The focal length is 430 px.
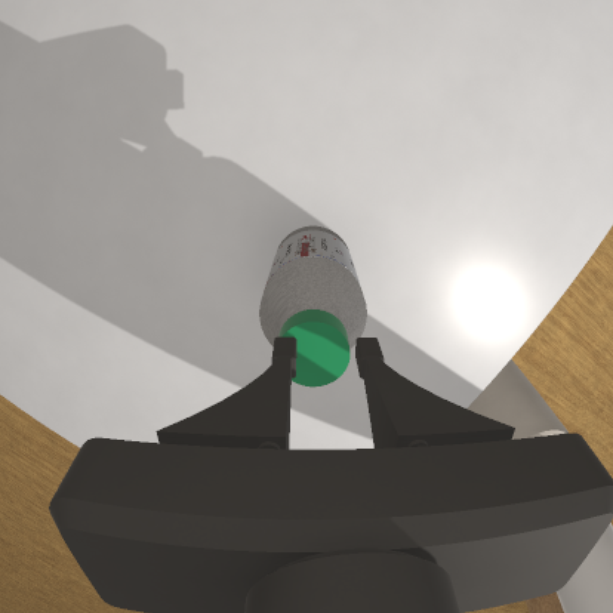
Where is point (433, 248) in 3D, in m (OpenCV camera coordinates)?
(0.089, -0.041, 0.291)

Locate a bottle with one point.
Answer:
(314,304)

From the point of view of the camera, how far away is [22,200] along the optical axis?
279mm

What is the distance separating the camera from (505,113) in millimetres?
253

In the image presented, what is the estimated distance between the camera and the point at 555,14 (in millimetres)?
222

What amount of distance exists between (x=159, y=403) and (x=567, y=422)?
5.068 ft

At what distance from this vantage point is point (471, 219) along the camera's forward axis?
0.283 m

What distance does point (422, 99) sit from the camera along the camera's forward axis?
0.831 ft

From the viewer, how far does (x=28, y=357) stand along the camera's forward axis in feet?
1.086

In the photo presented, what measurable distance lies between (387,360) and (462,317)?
0.067 metres

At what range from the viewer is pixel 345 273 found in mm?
203

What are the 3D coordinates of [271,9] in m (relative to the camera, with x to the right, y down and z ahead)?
(-0.023, -0.193, 0.232)

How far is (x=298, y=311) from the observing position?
0.183 m
